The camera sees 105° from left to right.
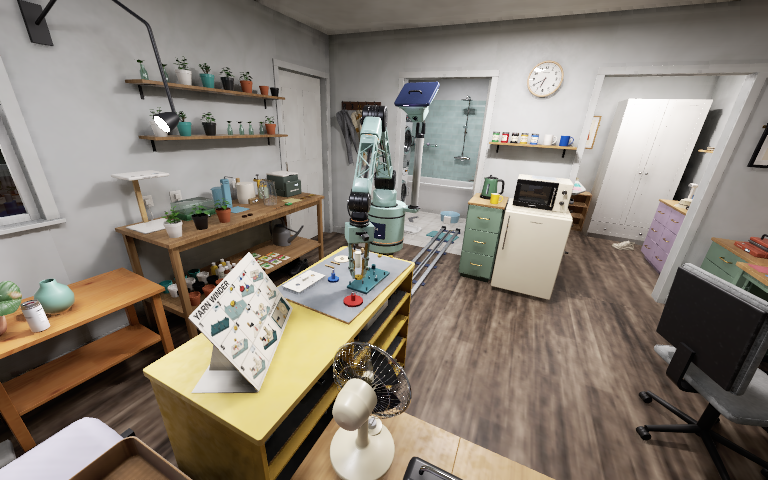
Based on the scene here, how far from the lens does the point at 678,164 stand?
4011mm

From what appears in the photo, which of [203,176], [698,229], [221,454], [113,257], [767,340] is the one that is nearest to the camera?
[221,454]

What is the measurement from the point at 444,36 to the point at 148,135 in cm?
281.4

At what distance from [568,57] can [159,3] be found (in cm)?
324.9

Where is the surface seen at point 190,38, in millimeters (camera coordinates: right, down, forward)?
(-1438, -1497, 2208)

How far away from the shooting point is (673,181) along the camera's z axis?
4081 millimetres

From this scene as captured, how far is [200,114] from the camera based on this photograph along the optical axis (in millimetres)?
2380

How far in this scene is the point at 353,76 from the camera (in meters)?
3.59

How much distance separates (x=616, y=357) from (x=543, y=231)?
43.32 inches

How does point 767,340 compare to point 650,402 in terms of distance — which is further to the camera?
point 650,402

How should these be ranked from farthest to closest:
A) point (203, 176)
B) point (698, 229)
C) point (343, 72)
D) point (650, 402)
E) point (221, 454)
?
point (343, 72) → point (698, 229) → point (203, 176) → point (650, 402) → point (221, 454)

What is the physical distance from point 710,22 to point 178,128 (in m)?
4.07

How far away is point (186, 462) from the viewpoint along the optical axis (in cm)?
105.5

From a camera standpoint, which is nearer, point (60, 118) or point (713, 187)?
point (60, 118)

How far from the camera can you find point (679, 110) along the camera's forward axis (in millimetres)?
3844

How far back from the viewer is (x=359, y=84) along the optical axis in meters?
3.59

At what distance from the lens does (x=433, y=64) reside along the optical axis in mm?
3173

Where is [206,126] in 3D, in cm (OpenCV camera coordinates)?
(-137.9, -88.2, 230.9)

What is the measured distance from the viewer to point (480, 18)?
2.78 m

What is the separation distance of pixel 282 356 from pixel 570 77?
10.736 feet

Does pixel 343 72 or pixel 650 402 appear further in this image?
pixel 343 72

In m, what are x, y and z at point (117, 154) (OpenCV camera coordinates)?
(-1.747, -0.561, 1.949)

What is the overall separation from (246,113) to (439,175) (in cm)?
405.9
